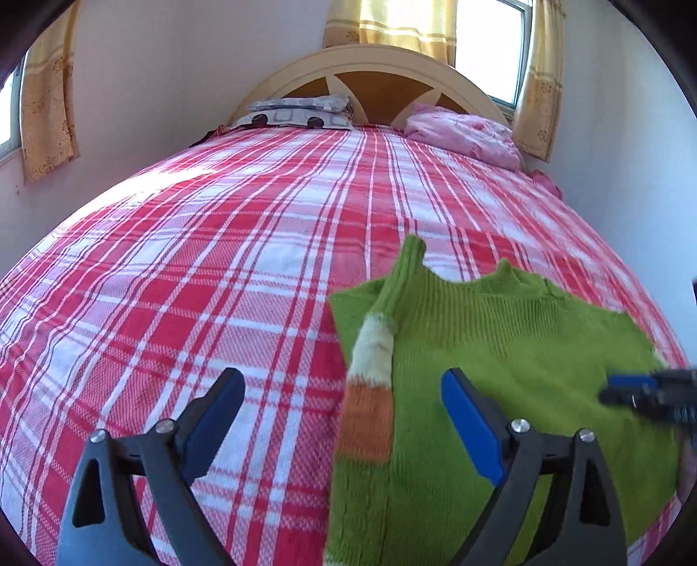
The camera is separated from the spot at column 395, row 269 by 7.2 in.
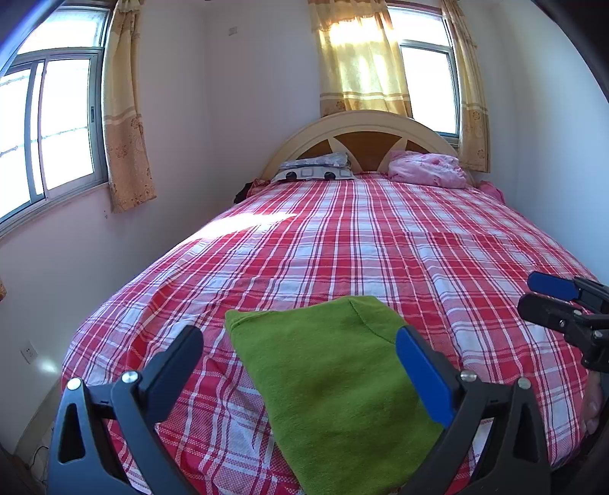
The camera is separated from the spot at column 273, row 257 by 23.2 in.
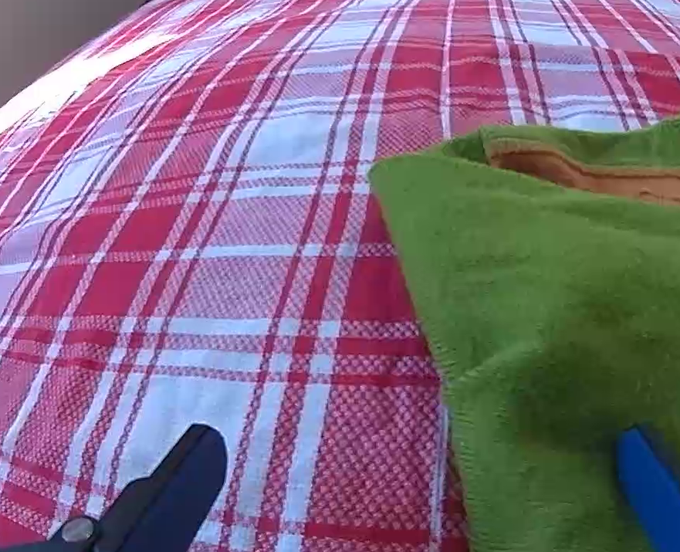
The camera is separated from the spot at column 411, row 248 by 5.8 in.
